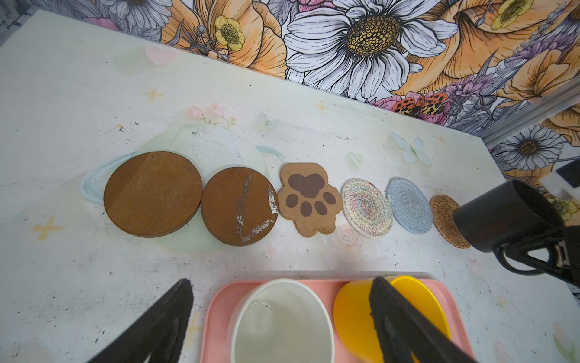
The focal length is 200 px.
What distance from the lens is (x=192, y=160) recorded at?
30.7 centimetres

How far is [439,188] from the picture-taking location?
46.9 cm

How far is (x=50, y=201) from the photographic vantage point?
0.758 ft

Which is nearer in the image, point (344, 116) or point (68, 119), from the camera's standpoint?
point (68, 119)

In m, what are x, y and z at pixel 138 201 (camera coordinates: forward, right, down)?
(0.249, -0.176, 0.030)

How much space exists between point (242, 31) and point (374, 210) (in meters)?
0.41

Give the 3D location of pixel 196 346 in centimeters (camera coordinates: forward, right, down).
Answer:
(21.5, -9.1, 16.9)

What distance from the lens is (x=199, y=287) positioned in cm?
23.9

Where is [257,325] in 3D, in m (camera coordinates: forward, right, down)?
(0.236, -0.029, 0.163)

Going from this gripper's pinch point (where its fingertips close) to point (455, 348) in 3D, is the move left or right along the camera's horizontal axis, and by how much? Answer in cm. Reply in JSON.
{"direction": "right", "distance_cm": 5.2}

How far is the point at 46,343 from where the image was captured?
184 millimetres

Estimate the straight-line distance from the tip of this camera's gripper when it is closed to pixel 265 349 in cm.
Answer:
19.0

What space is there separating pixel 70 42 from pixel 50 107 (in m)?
0.13

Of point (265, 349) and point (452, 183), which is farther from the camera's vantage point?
point (452, 183)

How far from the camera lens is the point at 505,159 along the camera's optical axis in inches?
25.25

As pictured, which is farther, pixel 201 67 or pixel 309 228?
pixel 201 67

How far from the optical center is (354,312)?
0.23 m

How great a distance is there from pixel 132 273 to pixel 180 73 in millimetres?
316

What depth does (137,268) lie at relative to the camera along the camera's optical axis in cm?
22.9

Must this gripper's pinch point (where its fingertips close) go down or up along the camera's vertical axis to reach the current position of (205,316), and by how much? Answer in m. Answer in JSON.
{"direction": "down", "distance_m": 0.092}

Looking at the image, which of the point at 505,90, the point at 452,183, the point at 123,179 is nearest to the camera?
the point at 123,179

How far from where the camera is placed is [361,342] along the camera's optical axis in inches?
8.34

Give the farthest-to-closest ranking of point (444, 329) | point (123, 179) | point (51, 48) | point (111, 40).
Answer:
point (111, 40)
point (51, 48)
point (123, 179)
point (444, 329)

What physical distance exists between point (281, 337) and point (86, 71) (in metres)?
0.45

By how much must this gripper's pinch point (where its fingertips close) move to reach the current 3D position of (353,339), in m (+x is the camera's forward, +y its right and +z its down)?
(0.130, 0.079, 0.118)

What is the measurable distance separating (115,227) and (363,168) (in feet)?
1.35

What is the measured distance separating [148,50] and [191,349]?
0.44 m
